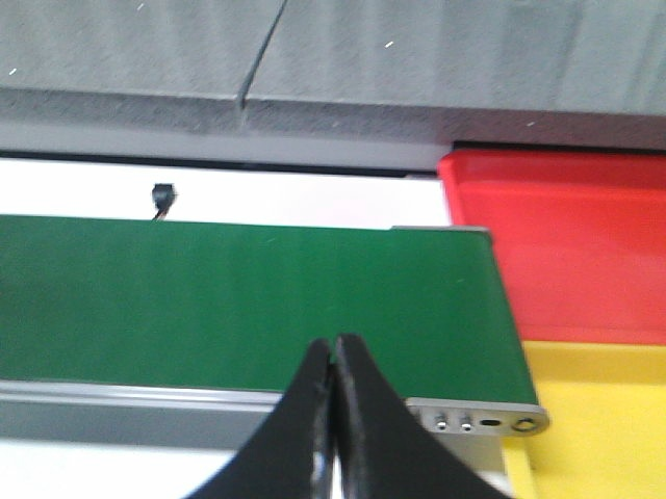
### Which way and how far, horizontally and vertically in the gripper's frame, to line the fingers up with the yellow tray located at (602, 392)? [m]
The alignment correction needed for the yellow tray located at (602, 392) in the gripper's own frame is 0.186 meters to the right and 0.154 meters down.

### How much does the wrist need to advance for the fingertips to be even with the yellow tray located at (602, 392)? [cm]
In the gripper's forward direction, the gap from the tips to the yellow tray located at (602, 392) measures 19.5 centimeters.

